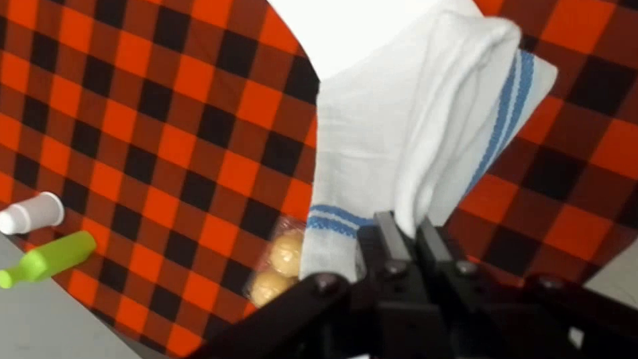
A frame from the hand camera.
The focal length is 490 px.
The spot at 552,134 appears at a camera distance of 44 centimetres.
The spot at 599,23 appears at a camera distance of 41 centimetres.
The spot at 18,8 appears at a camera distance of 59 centimetres.
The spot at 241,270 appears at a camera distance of 58 centimetres.
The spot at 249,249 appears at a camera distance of 57 centimetres.
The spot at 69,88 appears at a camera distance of 60 centimetres.
